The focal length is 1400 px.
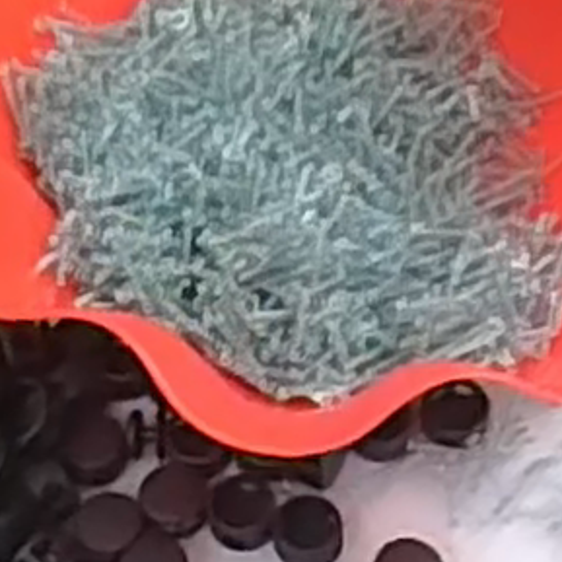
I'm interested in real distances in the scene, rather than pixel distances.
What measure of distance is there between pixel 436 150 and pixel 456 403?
83 mm

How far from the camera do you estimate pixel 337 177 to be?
0.378m

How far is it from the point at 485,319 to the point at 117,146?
0.362ft

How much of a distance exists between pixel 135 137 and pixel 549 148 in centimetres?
12.1

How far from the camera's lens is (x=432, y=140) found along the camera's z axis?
15.99 inches

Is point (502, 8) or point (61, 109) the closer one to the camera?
point (61, 109)

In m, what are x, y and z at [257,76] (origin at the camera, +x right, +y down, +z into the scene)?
(-0.007, -0.058, 0.404)

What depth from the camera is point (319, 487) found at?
0.345 metres

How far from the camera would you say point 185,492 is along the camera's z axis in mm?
346

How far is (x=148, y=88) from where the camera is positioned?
395mm

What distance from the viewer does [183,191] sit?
1.219ft

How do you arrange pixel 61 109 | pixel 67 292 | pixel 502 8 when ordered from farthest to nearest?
1. pixel 502 8
2. pixel 61 109
3. pixel 67 292

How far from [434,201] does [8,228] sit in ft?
0.383

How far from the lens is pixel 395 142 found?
1.315ft

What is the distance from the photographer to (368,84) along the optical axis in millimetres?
412

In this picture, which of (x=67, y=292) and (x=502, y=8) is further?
(x=502, y=8)

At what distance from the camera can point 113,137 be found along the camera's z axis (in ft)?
1.252

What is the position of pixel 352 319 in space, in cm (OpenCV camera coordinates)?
(1.8, 1.0, 35.5)

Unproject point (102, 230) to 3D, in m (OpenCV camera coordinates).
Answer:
(-0.046, -0.013, 0.362)

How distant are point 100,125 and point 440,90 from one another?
0.330 feet

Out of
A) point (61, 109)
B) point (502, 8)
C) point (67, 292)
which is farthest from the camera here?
point (502, 8)

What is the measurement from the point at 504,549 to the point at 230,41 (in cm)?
16.7
